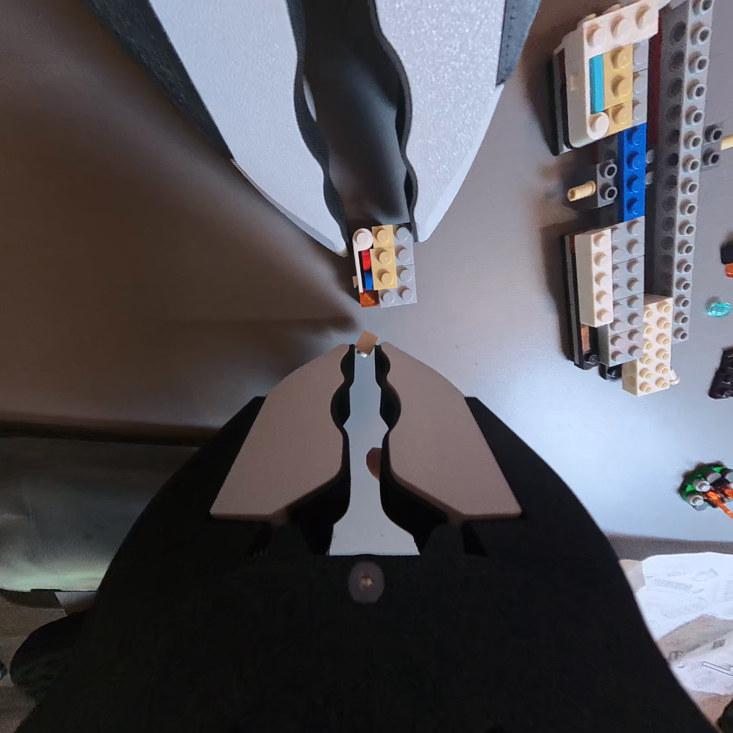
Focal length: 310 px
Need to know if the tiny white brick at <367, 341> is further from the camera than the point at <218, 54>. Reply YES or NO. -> YES.
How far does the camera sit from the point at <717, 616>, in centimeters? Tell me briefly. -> Seen from the camera, the point at <717, 616> lies at a depth of 24 centimeters.
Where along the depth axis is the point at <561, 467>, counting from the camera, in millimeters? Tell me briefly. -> The depth of the point at <561, 467> is 189 millimeters.
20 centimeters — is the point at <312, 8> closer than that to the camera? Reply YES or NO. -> YES.
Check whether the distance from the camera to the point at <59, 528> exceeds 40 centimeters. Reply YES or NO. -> NO.
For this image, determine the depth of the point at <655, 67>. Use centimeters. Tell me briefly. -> The distance between the lens and the point at <655, 67> is 12 centimeters.
